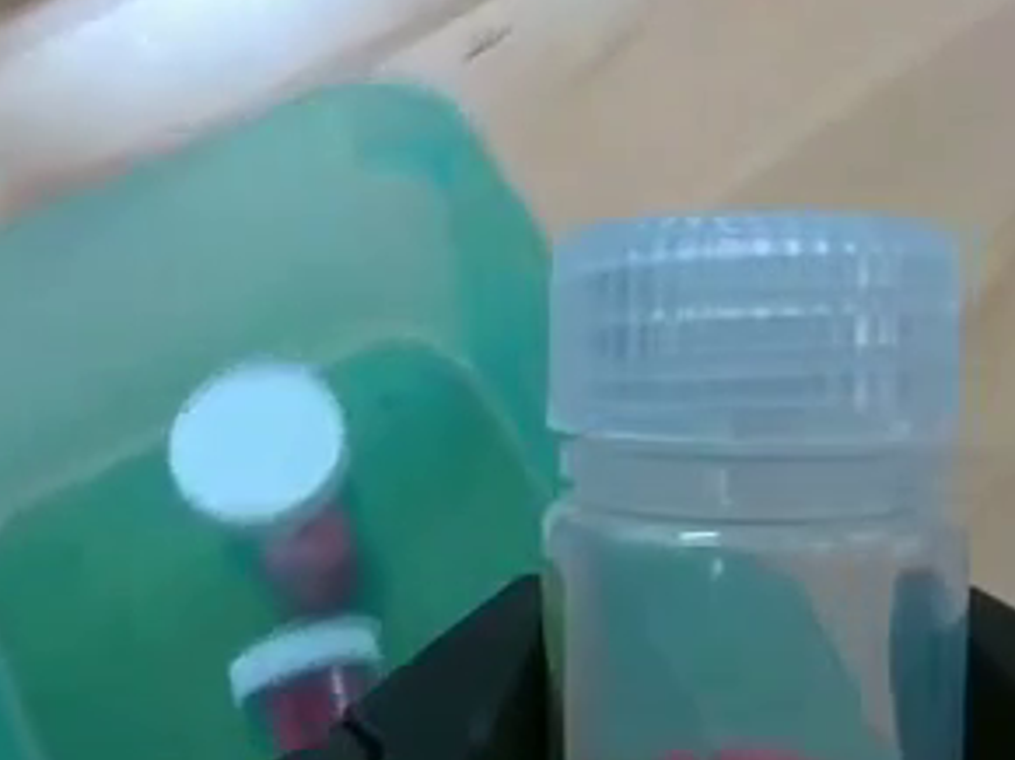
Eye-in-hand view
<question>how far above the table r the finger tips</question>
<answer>The fingertips are 0.127 metres off the table.</answer>
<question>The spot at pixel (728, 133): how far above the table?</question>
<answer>Relative to the table, the height of the spot at pixel (728, 133) is 0.000 metres.</answer>
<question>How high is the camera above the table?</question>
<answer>The lens's height over the table is 0.233 metres.</answer>
